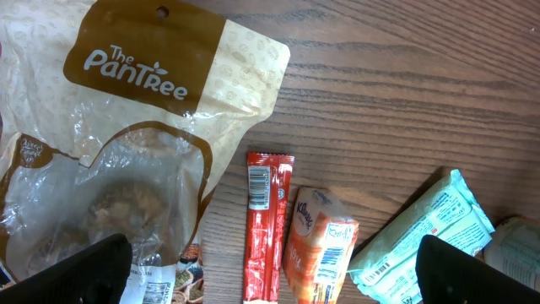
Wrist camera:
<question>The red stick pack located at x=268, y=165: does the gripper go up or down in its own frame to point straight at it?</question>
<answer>The gripper should go down.</answer>
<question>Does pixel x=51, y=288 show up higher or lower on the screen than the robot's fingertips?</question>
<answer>In the image, pixel x=51, y=288 appears lower than the robot's fingertips.</answer>
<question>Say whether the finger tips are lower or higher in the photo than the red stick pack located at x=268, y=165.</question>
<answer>In the photo, the finger tips appear lower than the red stick pack located at x=268, y=165.</answer>
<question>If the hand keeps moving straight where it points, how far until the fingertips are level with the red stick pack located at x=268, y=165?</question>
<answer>Looks like 10.1 centimeters.</answer>
